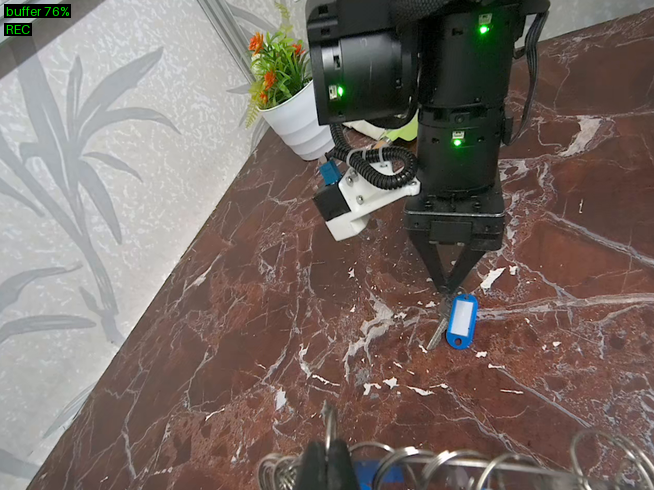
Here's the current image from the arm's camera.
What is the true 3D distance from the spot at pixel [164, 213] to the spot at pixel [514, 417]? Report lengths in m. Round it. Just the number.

0.66

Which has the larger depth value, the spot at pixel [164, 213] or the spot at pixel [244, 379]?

spot at pixel [164, 213]

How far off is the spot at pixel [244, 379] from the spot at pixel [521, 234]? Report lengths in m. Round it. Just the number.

0.34

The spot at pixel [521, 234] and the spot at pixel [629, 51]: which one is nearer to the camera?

spot at pixel [521, 234]

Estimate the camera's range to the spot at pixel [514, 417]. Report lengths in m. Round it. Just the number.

0.26

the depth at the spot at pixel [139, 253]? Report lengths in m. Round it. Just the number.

0.65

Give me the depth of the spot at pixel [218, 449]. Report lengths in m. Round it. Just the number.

0.36

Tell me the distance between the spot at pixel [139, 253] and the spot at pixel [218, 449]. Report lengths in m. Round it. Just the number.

0.42

